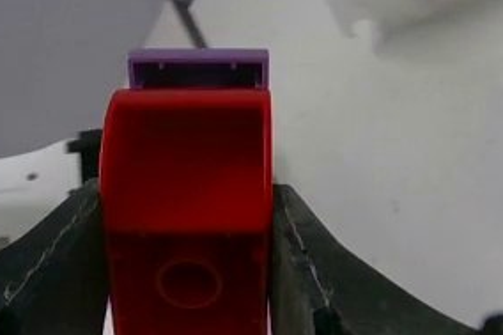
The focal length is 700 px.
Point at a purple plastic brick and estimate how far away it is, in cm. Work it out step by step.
Position in the image: (204, 66)
Opposite edges: (128, 68), (268, 68)
Size in pixels = 268 - 128 = 140 px
Actual size ~ 3.1 cm
Distance from the camera = focal length * actual size / size in pixels = 700 * 3.1 / 140 = 15.5 cm
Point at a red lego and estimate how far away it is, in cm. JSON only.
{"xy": [188, 153], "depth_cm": 13.4}
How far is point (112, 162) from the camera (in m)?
0.133
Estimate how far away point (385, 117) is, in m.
0.491
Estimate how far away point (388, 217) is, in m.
0.470
